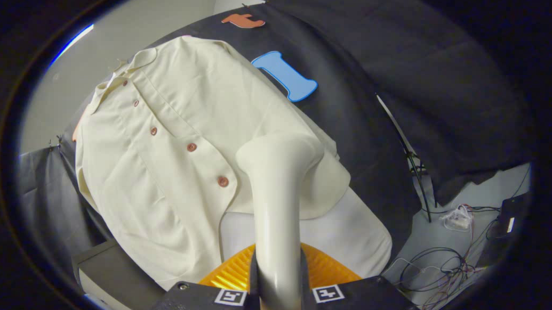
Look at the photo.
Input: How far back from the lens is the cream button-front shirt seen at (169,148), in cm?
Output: Roughly 21.9 cm from the viewpoint.
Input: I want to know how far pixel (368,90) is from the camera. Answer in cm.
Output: The depth is 65.4 cm.
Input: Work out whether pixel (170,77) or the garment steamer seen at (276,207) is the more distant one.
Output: Pixel (170,77) is further.
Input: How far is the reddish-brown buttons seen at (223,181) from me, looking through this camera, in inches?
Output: Maybe 8.4 in.
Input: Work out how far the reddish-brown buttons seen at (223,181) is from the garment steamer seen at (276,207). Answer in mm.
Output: Just about 116 mm.
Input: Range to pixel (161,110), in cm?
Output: Somewhere near 23.8 cm.
